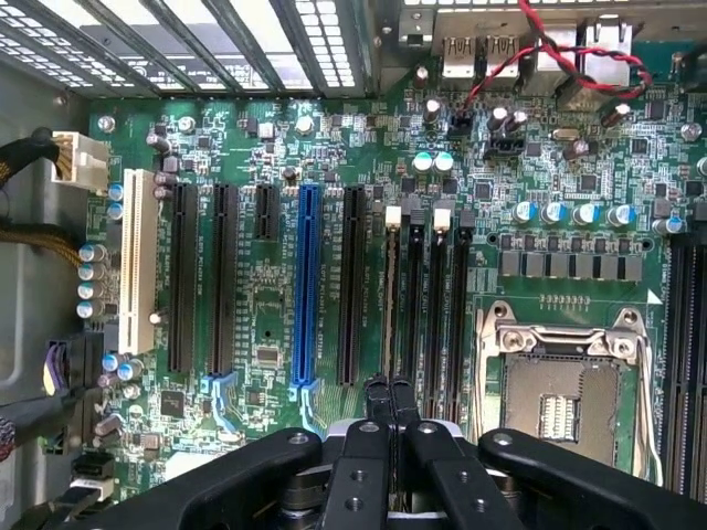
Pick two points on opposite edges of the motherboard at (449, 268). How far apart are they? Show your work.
True span ≈ 27.1 cm
Opposite edges: (85, 280), (669, 262)
Span in pixels = √((669 - 85)² + (280 - 262)²) = 584 px
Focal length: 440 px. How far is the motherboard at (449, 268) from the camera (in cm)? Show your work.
Depth = focal length · true span / span in pixels = 440 · 27.1 / 584 = 20.4 cm
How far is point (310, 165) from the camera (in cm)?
20.5
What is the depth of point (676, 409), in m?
0.186
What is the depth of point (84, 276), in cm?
20.7
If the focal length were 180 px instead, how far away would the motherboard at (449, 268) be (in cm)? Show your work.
Depth = focal length · true span / span in pixels = 180 · 27.1 / 584 = 8.4 cm
